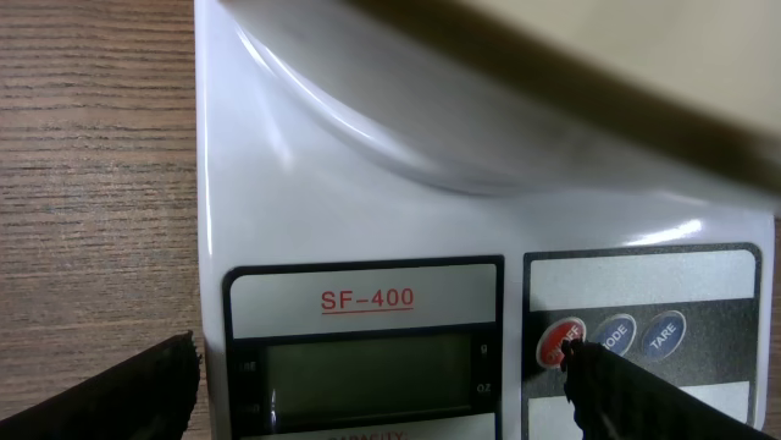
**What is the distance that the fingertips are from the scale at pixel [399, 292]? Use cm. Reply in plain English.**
Right now, the scale is 1.7 centimeters from the gripper tips.

